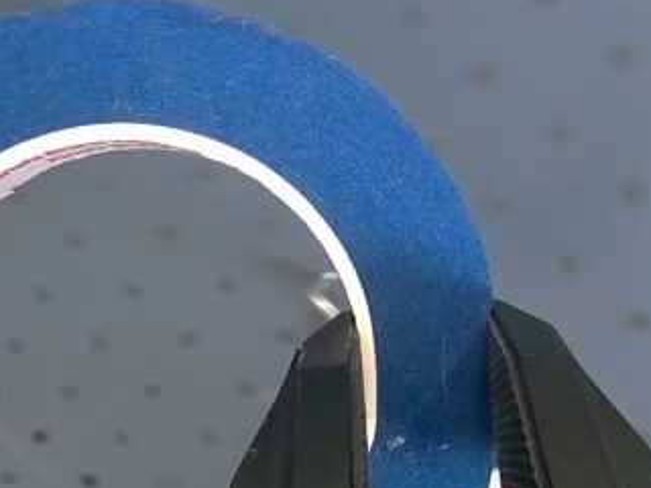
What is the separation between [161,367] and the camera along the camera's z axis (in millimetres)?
281

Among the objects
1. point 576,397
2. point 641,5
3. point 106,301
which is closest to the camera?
point 576,397

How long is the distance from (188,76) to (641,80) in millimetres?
130

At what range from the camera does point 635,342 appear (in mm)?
216

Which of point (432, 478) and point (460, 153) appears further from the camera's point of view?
point (460, 153)

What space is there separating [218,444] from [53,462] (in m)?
0.073

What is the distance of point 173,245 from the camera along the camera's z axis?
10.46 inches

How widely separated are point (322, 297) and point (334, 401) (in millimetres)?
150

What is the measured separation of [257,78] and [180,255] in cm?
15.1

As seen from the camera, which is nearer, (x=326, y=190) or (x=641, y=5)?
(x=326, y=190)

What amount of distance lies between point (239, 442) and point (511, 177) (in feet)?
0.438

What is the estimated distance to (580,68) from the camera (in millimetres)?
207

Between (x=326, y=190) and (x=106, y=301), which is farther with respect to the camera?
(x=106, y=301)

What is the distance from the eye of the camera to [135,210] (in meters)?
0.267

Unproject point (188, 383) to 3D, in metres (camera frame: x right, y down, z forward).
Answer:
(-0.047, 0.048, 0.279)

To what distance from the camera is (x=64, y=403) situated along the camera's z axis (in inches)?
11.82

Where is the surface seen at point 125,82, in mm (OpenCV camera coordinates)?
(-30, -24, 124)

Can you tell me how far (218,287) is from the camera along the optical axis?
265mm

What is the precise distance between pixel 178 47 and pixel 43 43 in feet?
0.068

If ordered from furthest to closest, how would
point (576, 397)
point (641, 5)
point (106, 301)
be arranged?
1. point (106, 301)
2. point (641, 5)
3. point (576, 397)

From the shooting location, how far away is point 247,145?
0.401 ft

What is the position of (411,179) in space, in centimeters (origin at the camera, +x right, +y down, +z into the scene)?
(1.3, -1.0, 12.2)

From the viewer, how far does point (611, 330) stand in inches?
8.57
